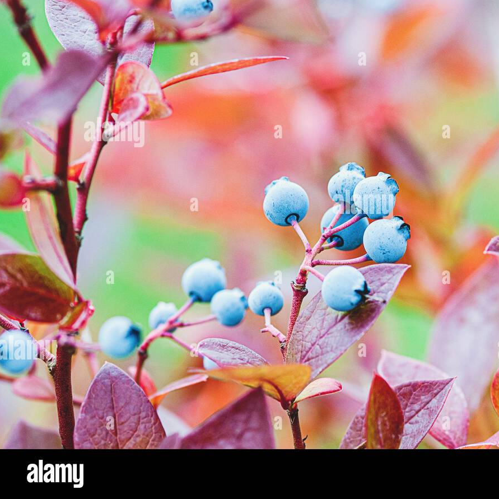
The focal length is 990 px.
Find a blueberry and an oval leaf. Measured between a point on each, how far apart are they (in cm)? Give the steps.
Blueberry: at (285, 201), depth ≈ 23.7 cm
Oval leaf: at (336, 326), depth ≈ 22.5 cm
Gap in the image plane ≈ 3.1 cm
Depth gap = 23.7 − 22.5 = 1.2 cm
Straight-line distance = √(gap in the image plane² + depth gap²) = √(3.1² + 1.2²) = 3.3 cm
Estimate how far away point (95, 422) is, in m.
0.224
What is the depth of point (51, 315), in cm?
21.4
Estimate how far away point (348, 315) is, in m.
0.225
